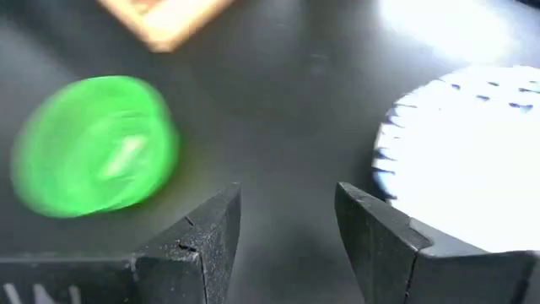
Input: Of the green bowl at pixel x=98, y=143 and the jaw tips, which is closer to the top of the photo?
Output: the green bowl at pixel x=98, y=143
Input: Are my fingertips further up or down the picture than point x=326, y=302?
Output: up
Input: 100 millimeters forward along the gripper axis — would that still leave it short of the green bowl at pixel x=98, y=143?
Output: yes
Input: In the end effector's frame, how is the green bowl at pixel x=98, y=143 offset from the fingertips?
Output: left 17.1 centimeters / down 2.8 centimeters / forward 14.7 centimeters
